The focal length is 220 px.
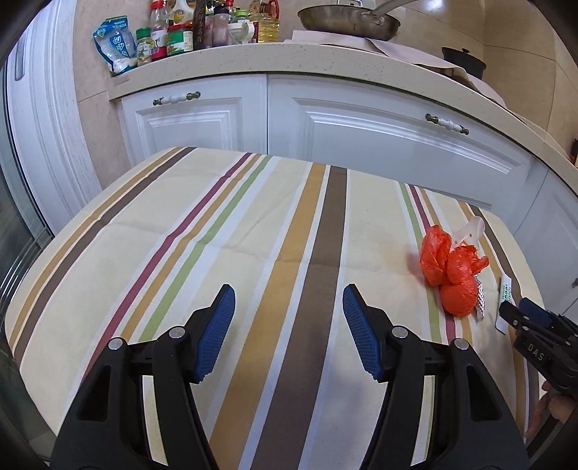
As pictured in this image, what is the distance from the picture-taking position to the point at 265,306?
0.184 meters

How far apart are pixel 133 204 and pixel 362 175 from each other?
38.6 cm

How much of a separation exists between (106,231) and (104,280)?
9.1 centimetres

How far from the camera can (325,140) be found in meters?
0.452

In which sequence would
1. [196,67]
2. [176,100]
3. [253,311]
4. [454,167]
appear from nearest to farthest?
[253,311] < [196,67] < [176,100] < [454,167]

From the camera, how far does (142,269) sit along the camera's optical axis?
20.0cm

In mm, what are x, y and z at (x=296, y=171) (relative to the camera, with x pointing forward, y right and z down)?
(363, 11, -104)

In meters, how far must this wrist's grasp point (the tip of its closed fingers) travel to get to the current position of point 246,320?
0.067

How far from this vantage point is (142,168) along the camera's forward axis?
369 millimetres

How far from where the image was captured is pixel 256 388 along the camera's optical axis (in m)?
0.132

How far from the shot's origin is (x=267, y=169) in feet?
1.197

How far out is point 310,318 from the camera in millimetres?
177

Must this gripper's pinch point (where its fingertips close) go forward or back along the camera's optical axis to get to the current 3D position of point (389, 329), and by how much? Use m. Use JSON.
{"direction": "back", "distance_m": 0.053}

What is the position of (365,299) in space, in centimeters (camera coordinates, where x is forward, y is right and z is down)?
(19.2, 7.0, 6.0)

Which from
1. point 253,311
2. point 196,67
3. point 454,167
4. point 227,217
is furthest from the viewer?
point 454,167

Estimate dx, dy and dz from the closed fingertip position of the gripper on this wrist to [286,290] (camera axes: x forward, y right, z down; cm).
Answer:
(6.7, -0.3, 1.6)

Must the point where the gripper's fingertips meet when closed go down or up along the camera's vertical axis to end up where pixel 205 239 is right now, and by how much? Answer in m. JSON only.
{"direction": "up", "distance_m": 0.029}

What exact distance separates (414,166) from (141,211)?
560 mm

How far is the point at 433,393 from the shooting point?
119 mm

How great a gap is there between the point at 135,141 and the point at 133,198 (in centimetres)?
30.3

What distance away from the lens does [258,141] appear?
46.1 cm

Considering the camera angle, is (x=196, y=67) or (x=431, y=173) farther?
(x=431, y=173)

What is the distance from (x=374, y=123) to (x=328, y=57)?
6.79 inches

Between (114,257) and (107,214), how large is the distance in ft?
0.359

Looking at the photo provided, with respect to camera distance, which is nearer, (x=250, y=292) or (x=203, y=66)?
(x=250, y=292)

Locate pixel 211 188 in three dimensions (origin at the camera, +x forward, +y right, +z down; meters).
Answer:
(0.315, -0.118, -0.067)

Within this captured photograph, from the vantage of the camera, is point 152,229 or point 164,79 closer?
point 152,229
